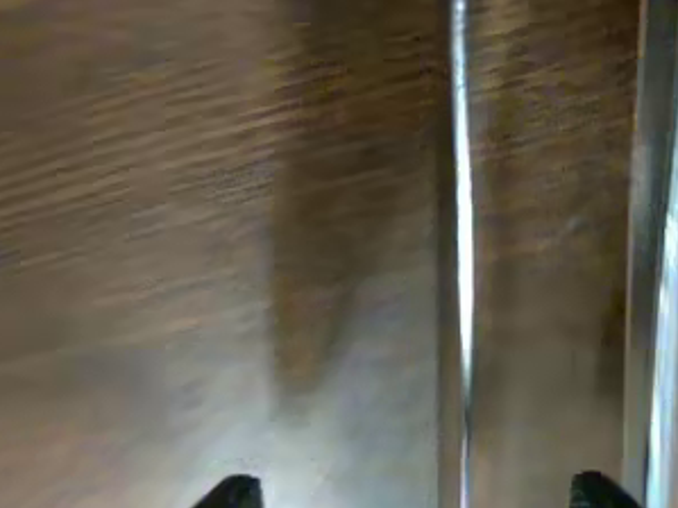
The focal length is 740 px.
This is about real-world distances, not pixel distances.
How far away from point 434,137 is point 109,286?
4.6 cm

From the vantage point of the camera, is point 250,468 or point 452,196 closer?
point 452,196

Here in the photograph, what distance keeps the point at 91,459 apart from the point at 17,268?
0.102 feet

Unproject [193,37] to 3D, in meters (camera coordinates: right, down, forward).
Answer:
(-0.016, -0.024, 0.083)

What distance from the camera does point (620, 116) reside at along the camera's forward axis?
0.263ft

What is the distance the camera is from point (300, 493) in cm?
10.9

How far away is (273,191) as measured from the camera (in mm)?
89

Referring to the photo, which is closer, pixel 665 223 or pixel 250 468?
pixel 665 223

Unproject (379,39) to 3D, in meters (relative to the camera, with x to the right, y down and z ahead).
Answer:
(0.005, -0.023, 0.080)

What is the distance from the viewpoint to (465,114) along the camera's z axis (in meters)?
0.082

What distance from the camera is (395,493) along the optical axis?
0.107m

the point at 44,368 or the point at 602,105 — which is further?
the point at 44,368

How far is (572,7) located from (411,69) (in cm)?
1.8

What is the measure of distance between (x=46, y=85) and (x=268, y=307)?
0.120 feet

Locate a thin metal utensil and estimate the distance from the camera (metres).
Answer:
(459, 182), 0.086 metres

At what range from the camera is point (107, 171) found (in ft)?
0.298

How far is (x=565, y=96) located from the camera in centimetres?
8.0

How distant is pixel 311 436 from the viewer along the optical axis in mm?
105
